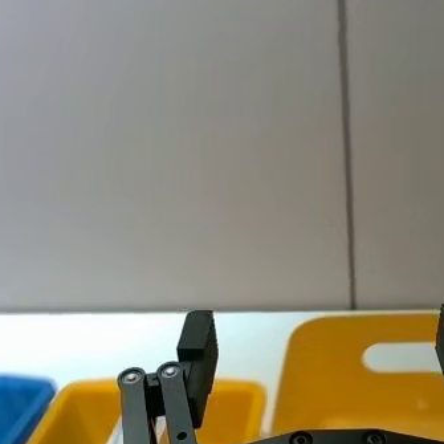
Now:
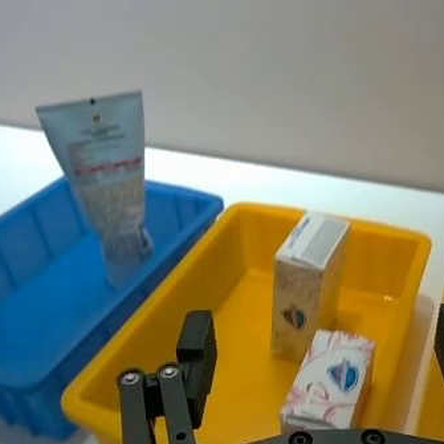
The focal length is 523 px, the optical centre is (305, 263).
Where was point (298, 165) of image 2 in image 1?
[143, 307]
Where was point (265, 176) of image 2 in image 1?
[110, 327]
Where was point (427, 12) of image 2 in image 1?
[230, 160]
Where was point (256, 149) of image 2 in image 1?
[97, 298]
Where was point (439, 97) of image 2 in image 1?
[260, 230]
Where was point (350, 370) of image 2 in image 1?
out of view
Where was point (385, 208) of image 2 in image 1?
[232, 340]
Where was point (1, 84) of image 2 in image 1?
out of view
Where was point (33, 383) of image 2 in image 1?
out of view
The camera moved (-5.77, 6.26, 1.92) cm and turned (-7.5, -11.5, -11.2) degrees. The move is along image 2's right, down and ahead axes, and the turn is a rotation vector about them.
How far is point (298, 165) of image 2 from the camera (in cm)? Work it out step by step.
In image 1: (143, 307)
Lens distortion: small
With the camera's turn undone = (143, 307) rotated by (7.5, 11.5, 11.2) degrees = (253, 217)
Disparity in y = 217 - 165 = 52 px
Pixels from centre = 217 - 263 = -46 px
Depth = (focal length * move down - pixels from centre * move ahead) / disparity = (523 * 6.26 - (-46) * 1.92) / 52 = (3273.98 - (-88.32)) / 52 = 3362.3 / 52 = 64.7 cm
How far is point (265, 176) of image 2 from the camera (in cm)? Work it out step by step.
In image 1: (110, 327)
Lens distortion: small
With the camera's turn undone = (110, 327) rotated by (7.5, 11.5, 11.2) degrees = (221, 230)
Disparity in y = 230 - 176 = 54 px
Pixels from centre = 230 - 263 = -33 px
Depth = (focal length * move down - pixels from centre * move ahead) / disparity = (523 * 6.26 - (-33) * 1.92) / 54 = (3273.98 - (-63.36)) / 54 = 3337.34 / 54 = 61.8 cm
